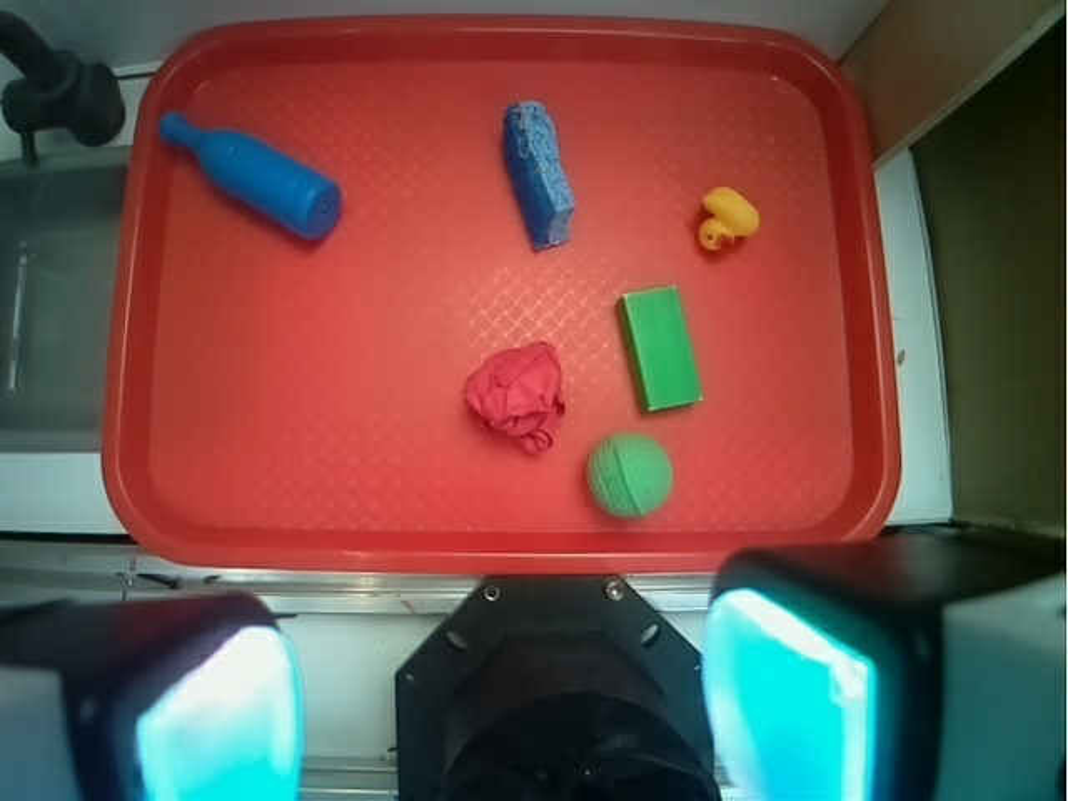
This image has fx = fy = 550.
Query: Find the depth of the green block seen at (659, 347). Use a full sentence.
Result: In camera coordinates, the green block seen at (659, 347) has a depth of 27.2 centimeters.
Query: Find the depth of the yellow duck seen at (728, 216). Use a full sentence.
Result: In camera coordinates, the yellow duck seen at (728, 216) has a depth of 27.3 centimeters.
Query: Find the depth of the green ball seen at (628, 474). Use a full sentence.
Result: In camera coordinates, the green ball seen at (628, 474) has a depth of 24.3 centimeters.
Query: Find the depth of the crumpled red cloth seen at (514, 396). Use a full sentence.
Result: In camera coordinates, the crumpled red cloth seen at (514, 396) has a depth of 24.4 centimeters.
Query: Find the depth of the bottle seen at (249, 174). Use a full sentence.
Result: In camera coordinates, the bottle seen at (249, 174) has a depth of 26.9 centimeters.
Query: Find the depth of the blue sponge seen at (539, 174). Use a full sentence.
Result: In camera coordinates, the blue sponge seen at (539, 174) has a depth of 26.7 centimeters.
